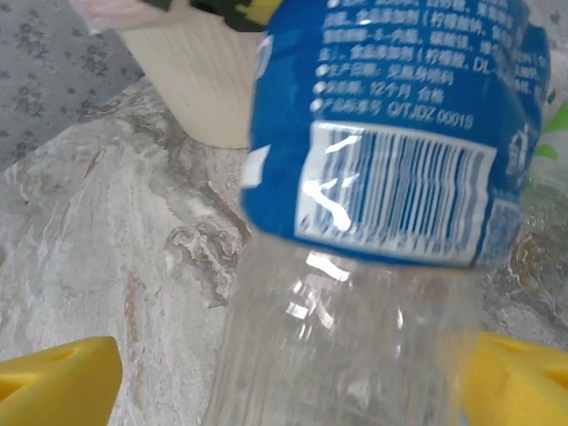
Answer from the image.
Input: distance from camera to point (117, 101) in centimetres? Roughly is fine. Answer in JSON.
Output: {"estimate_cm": 54}
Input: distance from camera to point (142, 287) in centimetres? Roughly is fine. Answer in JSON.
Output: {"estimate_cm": 34}
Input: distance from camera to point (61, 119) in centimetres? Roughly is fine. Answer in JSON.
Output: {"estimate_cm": 58}
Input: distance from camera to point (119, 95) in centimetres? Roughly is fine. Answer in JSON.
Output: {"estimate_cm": 55}
